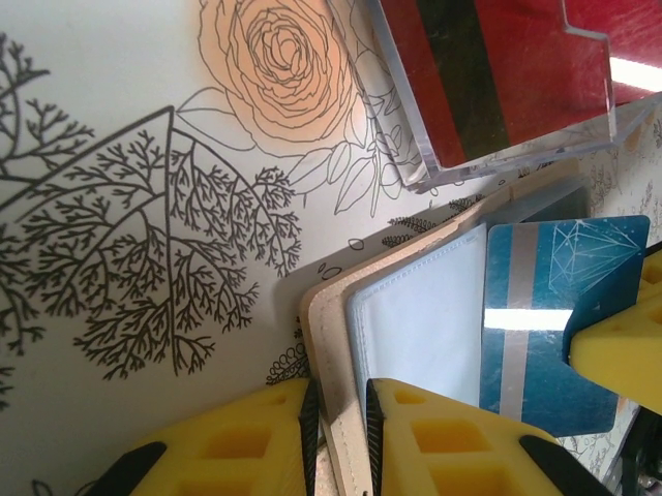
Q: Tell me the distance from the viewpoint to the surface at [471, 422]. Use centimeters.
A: The camera is 6.8 cm from the surface at [471, 422].
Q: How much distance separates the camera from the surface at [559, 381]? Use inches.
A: Around 5.7 in.
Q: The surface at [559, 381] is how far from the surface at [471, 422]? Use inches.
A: The distance is about 3.9 in.
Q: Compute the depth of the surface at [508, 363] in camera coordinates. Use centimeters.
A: The surface at [508, 363] sits about 14.4 cm away.
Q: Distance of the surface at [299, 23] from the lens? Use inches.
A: It's 3.3 in away.
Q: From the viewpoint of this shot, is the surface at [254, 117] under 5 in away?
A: Yes.
